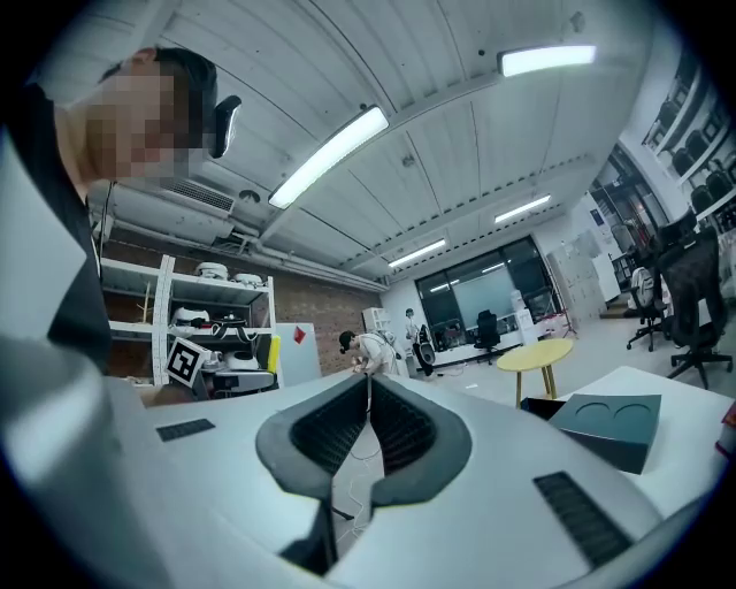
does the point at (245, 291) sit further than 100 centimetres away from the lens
yes
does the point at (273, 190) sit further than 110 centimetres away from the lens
yes
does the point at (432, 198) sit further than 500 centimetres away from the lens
no
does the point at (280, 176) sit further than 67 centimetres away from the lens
yes
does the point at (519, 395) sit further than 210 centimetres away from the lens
no
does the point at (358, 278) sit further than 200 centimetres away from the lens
yes
